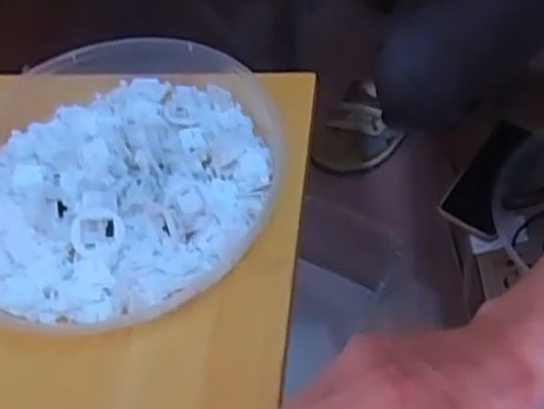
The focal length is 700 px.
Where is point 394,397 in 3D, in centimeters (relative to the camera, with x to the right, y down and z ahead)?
(4.8, 7.6, 27.6)

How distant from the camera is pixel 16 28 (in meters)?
1.51

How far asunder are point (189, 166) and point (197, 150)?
0.64 inches

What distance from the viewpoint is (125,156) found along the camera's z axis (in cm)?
49.7

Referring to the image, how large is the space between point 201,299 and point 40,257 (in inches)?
4.25

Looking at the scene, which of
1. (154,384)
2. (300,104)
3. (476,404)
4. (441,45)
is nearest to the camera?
(476,404)

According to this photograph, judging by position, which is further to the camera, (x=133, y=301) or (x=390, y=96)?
(x=390, y=96)

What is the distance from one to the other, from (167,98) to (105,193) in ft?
0.34

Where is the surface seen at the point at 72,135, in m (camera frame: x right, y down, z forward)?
(-0.144, -0.051, 0.531)

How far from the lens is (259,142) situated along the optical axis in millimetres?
507

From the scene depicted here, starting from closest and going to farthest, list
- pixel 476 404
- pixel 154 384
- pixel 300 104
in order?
pixel 476 404 → pixel 154 384 → pixel 300 104

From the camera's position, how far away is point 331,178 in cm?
107.9

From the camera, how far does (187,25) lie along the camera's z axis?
155.4cm

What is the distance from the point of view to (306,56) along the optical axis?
166.9cm

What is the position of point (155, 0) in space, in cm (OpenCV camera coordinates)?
(-23.8, -42.0, 147.3)

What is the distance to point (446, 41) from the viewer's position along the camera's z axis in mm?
695

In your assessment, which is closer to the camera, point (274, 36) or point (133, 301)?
point (133, 301)

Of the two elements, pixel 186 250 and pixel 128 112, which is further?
pixel 128 112

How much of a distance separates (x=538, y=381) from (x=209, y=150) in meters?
0.28

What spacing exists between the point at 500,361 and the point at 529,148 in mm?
516

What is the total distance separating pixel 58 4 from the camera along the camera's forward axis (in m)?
1.46

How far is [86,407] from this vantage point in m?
0.42

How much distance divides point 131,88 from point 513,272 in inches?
19.03
